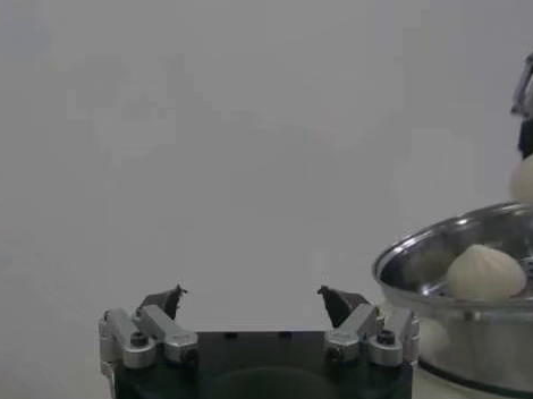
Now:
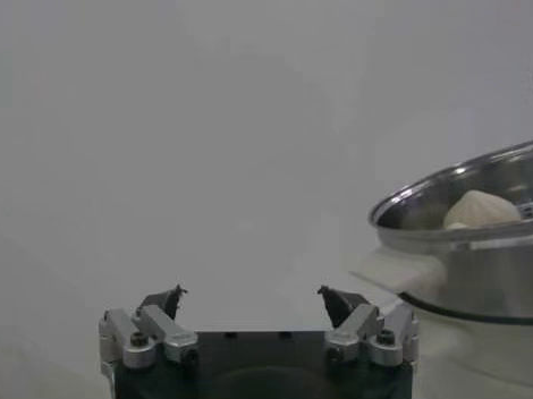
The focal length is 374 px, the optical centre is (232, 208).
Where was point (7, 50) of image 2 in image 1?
[26, 85]
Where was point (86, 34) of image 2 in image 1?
[103, 73]
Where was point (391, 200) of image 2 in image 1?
[394, 249]
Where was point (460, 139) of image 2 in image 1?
[464, 185]
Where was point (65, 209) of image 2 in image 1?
[73, 239]
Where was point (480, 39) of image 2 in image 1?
[484, 89]
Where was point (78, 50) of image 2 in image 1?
[94, 87]
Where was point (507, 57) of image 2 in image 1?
[510, 107]
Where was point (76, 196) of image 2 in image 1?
[85, 227]
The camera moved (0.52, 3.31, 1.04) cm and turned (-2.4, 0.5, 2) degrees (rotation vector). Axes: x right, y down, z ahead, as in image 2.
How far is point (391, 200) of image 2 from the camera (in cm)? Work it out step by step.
Match in image 1: (394, 249)
Lens distortion: small
Corrected for the turn = (394, 249) rotated by (2.4, -0.5, -2) degrees = (391, 228)
Disparity in y = 228 - 200 = 28 px
Pixels from centre = 228 - 208 = 20 px
Depth = (focal length * move down - pixels from centre * move ahead) / disparity = (374 * 3.31 - 20 * 1.04) / 28 = (1237.94 - 20.8) / 28 = 1217.14 / 28 = 43.5 cm
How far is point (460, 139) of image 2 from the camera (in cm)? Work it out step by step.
Match in image 1: (464, 185)
Lens distortion: small
Corrected for the turn = (464, 185) rotated by (2.4, -0.5, -2) degrees = (459, 161)
Disparity in y = 161 - 139 = 22 px
Pixels from centre = 161 - 208 = -47 px
Depth = (focal length * move down - pixels from centre * move ahead) / disparity = (374 * 3.31 - (-47) * 1.04) / 22 = (1237.94 - (-48.88)) / 22 = 1286.82 / 22 = 58.5 cm
